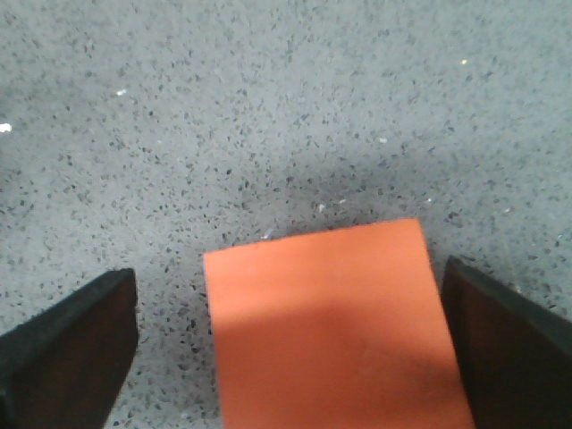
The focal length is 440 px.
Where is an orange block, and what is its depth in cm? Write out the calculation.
Position in the image: (332, 340)
Edge pixels: (215, 350), (445, 322)
Size in the image = √((445 − 215)² + (350 − 322)²) = 232 px
Actual size ≈ 5.7 cm
Distance = focal length × actual size / size in the image = 440 × 5.7 / 232 = 10.8 cm
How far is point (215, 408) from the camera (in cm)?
15.8
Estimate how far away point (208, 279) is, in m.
0.114
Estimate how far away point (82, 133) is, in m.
0.196
